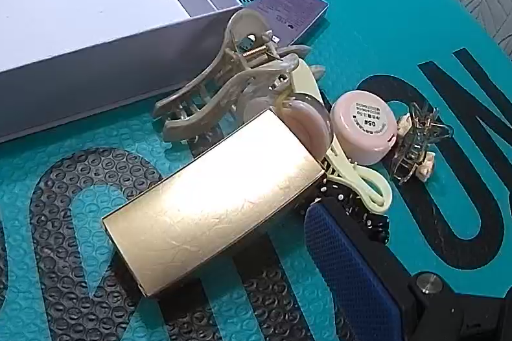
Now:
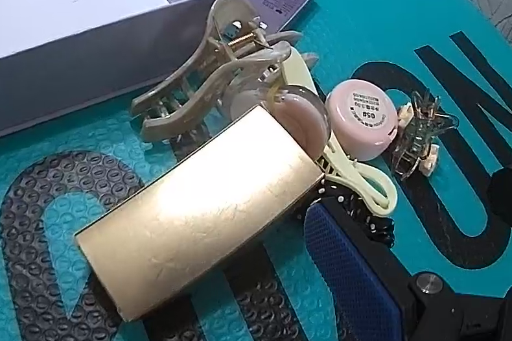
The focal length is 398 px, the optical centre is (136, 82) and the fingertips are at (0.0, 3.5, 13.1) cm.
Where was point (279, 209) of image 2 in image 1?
[284, 201]
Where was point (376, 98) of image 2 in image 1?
[378, 108]
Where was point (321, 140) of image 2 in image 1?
[324, 143]
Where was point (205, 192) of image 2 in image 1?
[218, 187]
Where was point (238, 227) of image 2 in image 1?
[247, 216]
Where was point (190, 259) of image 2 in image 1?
[203, 243]
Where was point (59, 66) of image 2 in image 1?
[89, 71]
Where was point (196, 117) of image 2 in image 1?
[211, 120]
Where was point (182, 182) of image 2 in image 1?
[195, 176]
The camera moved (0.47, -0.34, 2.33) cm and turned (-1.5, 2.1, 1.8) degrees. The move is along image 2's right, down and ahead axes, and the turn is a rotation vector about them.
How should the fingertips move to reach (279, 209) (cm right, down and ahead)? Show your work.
Same point in image 1: (284, 201)
Lens distortion: noticeable, but triangulation still works here
Corrected for the turn = (284, 201) rotated by (1.5, -2.1, -1.8) degrees = (270, 184)
Shift in y = 184 - 209 = -25 px
Pixels from centre = 184 - 82 = 102 px
Depth = (focal length * move down - pixels from centre * move ahead) / shift = (398 * (-0.34) - 102 * 2.33) / (-25) = (-135.32 - 237.66) / (-25) = -372.98 / (-25) = 14.9 cm
Right of the camera ≈ 5.8 cm
Down from the camera ≈ 5.2 cm
From the fingertips = (right, down, depth) - fingertips = (5.8, 5.2, 14.9) - (0.0, 3.5, 13.1) = (5.8, 1.7, 1.8) cm
If I closed now, would that point be between the fingertips? no
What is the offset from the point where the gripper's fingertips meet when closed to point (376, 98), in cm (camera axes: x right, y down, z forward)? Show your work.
Same point in image 1: (378, 108)
Lens distortion: too large to triangulate
Depth by eye ≈ 21.3 cm
Right of the camera ≈ 14.8 cm
Down from the camera ≈ 1.0 cm
From the fingertips = (right, down, depth) - fingertips = (14.8, 1.0, 21.3) - (0.0, 3.5, 13.1) = (14.8, -2.5, 8.2) cm
If I closed now, would that point be between the fingertips? no
